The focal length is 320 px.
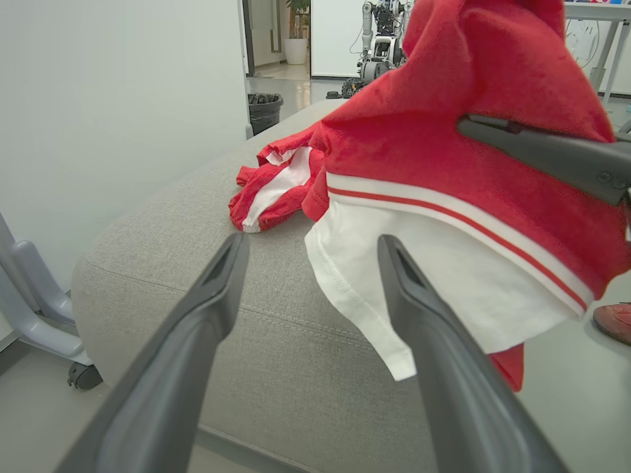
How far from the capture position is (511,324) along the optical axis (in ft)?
0.55

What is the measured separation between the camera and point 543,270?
15.8 centimetres

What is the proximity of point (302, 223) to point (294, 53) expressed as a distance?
4.70 metres

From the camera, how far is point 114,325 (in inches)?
14.99

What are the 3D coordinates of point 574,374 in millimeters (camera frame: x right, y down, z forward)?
(498, 266, 625)

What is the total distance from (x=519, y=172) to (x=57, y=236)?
80.7cm

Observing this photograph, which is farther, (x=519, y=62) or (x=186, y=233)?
(x=186, y=233)

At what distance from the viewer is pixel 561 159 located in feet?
0.48

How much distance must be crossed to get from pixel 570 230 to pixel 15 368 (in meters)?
0.89

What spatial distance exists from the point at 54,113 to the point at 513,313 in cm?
80.0

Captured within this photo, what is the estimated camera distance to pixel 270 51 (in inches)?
172.50

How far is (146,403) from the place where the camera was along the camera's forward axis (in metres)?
0.06

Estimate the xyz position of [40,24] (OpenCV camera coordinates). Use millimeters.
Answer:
(-504, -389, 535)

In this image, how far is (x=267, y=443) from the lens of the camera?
38.5 centimetres

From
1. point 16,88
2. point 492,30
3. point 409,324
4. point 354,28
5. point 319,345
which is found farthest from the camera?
point 354,28

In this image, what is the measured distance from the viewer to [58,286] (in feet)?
2.13

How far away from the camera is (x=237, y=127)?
48.57 inches

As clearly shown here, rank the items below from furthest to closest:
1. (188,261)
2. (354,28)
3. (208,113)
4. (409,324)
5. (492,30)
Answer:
(354,28)
(208,113)
(188,261)
(492,30)
(409,324)

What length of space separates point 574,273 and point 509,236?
0.04 m

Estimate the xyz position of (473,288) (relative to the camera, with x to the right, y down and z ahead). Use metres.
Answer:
(0.084, 0.027, 0.174)

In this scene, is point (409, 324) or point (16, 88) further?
point (16, 88)

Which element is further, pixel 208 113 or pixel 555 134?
pixel 208 113

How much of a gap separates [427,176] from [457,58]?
5.9cm
